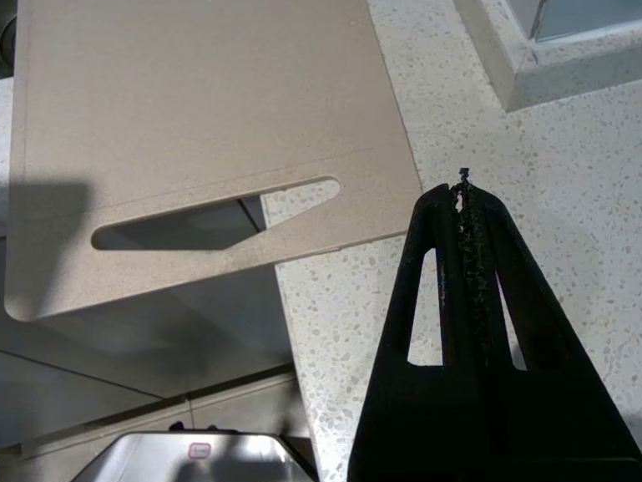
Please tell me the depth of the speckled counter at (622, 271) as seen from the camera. 286 mm
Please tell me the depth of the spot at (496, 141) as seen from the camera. 330 mm
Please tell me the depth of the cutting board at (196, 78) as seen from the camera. 353 mm
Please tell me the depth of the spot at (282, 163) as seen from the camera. 331 mm
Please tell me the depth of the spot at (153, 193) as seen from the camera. 335 mm
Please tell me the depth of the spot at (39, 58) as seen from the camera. 373 mm
